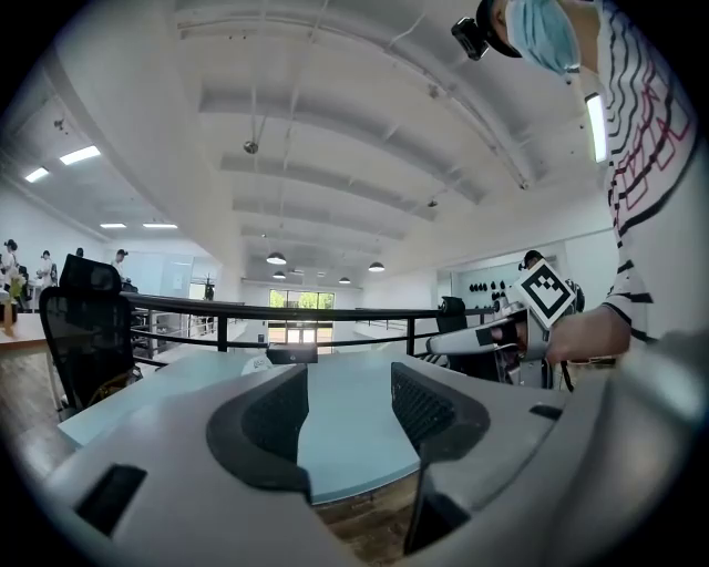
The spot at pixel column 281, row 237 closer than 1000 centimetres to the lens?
Yes.
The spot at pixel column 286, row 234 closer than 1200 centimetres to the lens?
Yes.
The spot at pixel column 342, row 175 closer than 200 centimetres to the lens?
No.
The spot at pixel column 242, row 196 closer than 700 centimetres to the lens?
Yes.
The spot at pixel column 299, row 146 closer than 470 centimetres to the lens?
Yes.
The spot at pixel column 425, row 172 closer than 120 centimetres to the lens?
No.
